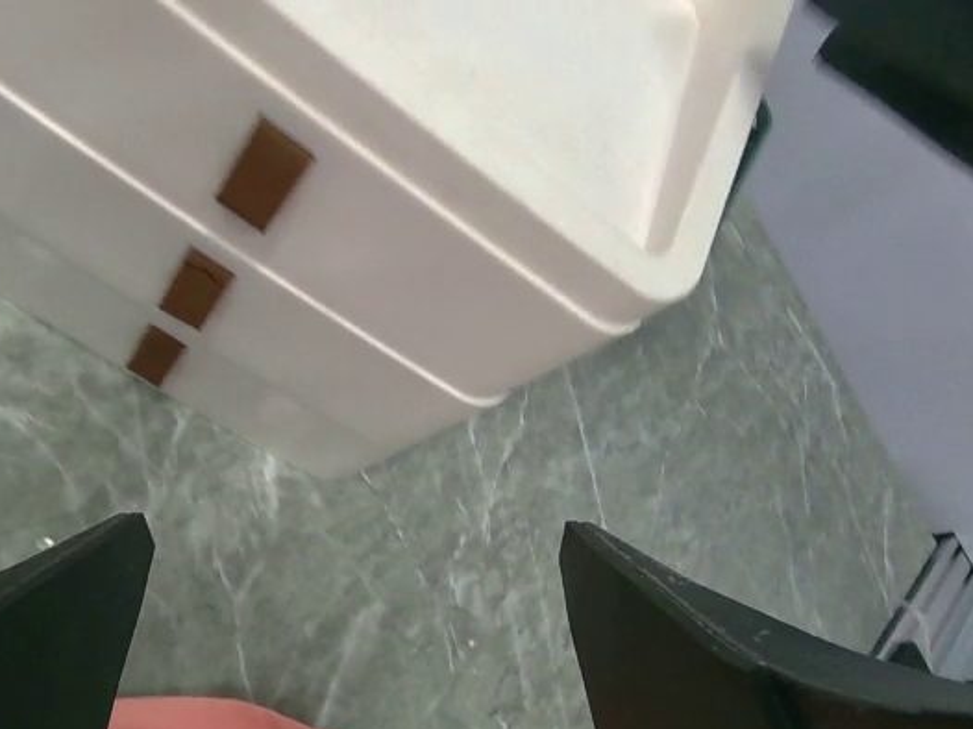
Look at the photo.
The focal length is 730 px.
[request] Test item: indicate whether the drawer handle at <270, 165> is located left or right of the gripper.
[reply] Left, that's it.
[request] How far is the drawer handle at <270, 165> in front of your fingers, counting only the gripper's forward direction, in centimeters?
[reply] Something like 12.7 cm.
